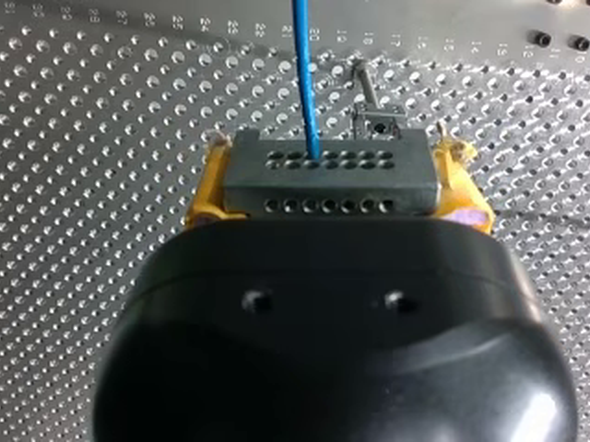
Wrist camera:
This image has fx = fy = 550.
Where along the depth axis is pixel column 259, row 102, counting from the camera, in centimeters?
About 43.5 centimeters from the camera.
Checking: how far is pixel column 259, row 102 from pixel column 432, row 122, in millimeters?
Looks like 139 millimeters.
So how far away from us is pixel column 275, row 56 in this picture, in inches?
About 16.4 inches from the camera.
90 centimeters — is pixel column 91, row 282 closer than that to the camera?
yes
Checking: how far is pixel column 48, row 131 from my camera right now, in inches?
That's 17.8 inches.
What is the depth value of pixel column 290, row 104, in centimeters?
It's about 43.6 centimeters away.
